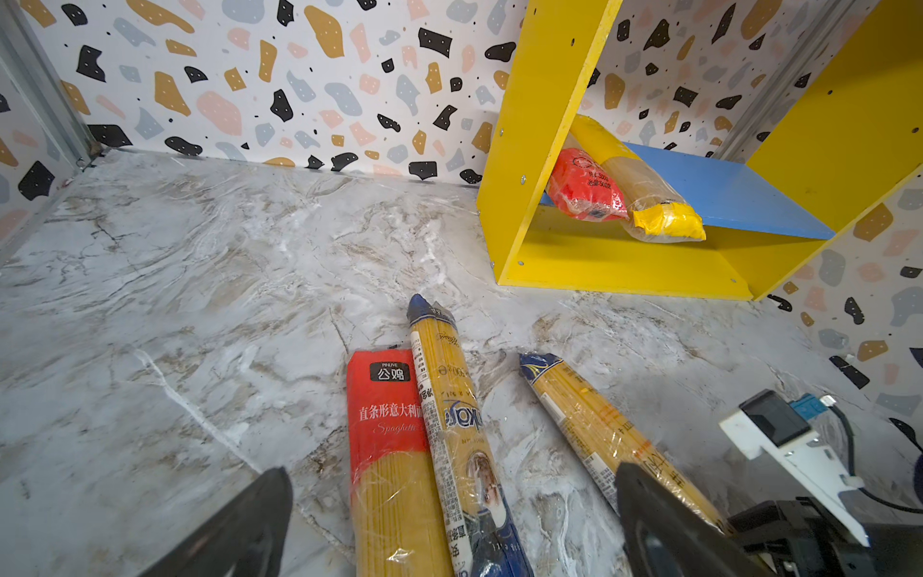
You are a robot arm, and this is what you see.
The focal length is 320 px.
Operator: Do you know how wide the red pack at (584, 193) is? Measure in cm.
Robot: 8.1 cm
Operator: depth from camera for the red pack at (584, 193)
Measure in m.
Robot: 0.324 m
